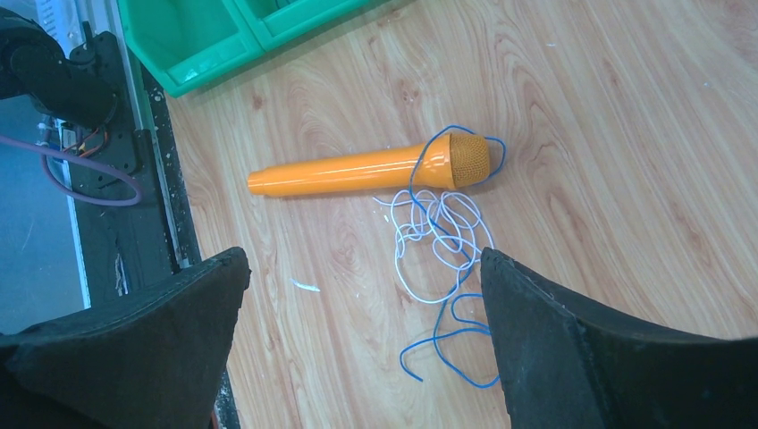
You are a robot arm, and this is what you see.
### camera to the orange toy microphone distance pls
Answer in centimetres. Answer in a sentence.
In this image, the depth of the orange toy microphone is roughly 31.3 cm.

### How much left-right adjustment before the fingers are lined up with the orange toy microphone, in centimetres? Answer in a sentence.
The left/right gap between the gripper fingers and the orange toy microphone measures 6.9 cm right.

### Teleop check — nudging the hand 19 cm forward, would it still be short of the green divided tray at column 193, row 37? Return a boolean.
true

### Right or left: which way to slide the gripper toward the green divided tray? Answer in a sentence.
The lateral correction needed for the green divided tray is to the left.

